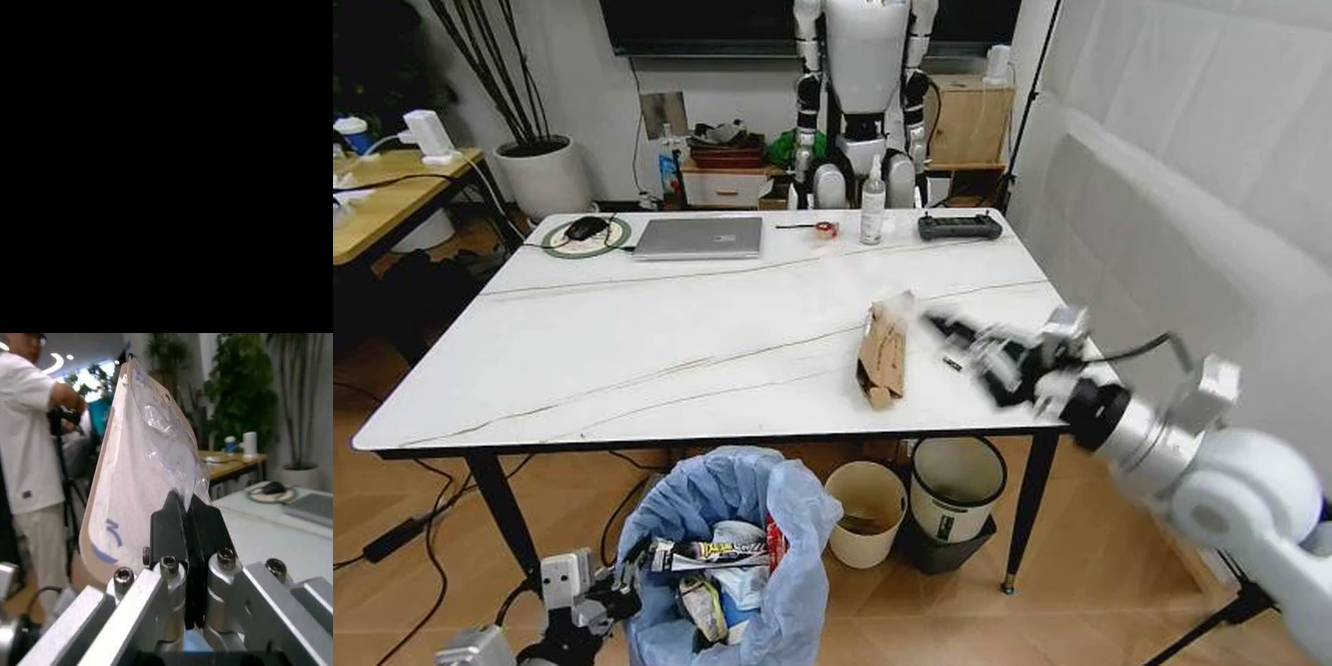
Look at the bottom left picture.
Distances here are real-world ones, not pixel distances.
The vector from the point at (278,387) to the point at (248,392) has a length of 0.39 meters.
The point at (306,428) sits 2.39 meters from the camera.
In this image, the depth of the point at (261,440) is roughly 2.82 meters.
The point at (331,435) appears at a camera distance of 2.24 meters.
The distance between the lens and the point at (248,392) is 2.51 meters.
